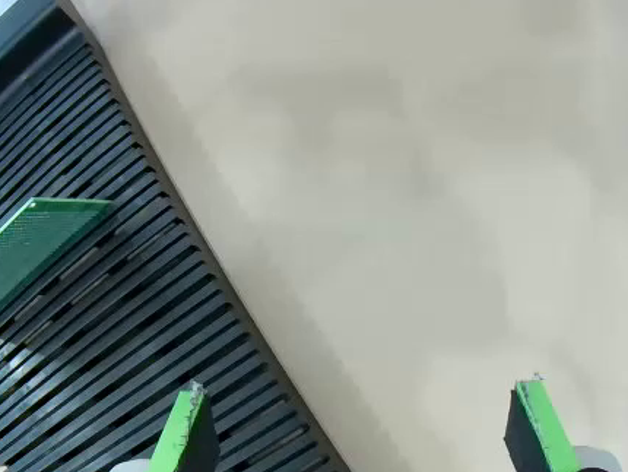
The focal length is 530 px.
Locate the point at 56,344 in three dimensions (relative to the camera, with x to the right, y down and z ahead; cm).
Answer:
(-13.4, 5.4, 24.9)

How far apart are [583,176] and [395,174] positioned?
0.094m

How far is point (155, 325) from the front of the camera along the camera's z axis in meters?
0.241

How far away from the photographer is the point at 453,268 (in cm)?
24.0

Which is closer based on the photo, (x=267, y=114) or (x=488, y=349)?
(x=488, y=349)

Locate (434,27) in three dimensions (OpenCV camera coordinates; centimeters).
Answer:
(6.2, -11.1, 26.0)

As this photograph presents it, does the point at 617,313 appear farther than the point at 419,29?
No

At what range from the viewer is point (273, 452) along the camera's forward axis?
221 mm

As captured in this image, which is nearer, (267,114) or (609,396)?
(609,396)

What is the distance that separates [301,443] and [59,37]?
258 mm

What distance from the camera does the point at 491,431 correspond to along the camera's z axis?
0.735 ft

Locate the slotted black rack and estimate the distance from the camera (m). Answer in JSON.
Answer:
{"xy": [89, 360], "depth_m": 0.244}

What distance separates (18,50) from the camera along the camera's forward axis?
266mm

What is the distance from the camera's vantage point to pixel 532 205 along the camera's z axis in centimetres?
23.7

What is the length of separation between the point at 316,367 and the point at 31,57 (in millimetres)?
241

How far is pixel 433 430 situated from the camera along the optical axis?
22.9 cm

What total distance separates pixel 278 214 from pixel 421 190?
0.070 meters

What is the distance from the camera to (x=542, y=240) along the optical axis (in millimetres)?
233
